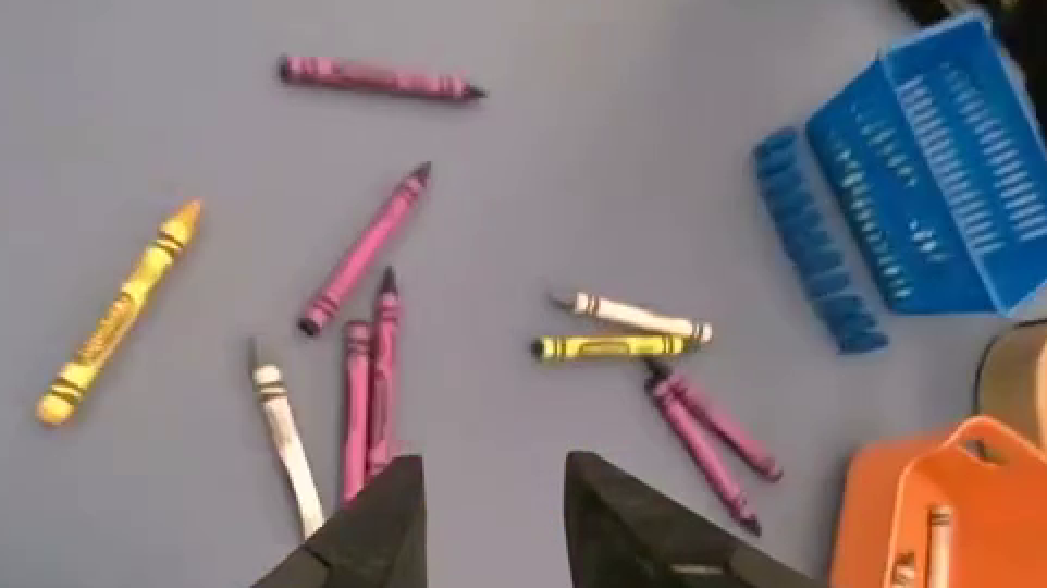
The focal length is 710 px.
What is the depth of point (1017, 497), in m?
0.364
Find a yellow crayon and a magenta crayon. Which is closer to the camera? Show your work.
Yellow crayon: at (75, 377), depth ≈ 22.7 cm
Magenta crayon: at (323, 305), depth ≈ 26.5 cm
Depths: 22.7 < 26.5
Closer: yellow crayon
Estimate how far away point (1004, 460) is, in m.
0.356
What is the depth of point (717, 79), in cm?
38.6
